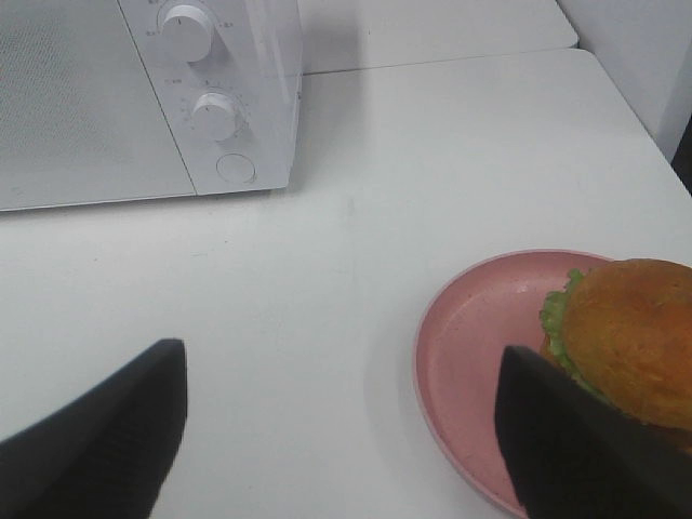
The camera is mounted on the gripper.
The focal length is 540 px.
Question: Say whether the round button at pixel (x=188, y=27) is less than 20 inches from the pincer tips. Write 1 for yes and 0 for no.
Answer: 1

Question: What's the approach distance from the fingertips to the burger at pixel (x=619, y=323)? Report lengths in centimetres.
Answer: 13.6 centimetres

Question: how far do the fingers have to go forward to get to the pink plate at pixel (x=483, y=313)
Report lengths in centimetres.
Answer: 27.2 centimetres

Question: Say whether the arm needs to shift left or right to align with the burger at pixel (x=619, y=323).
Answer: Right

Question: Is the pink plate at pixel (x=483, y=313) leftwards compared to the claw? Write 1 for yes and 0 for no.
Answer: 0

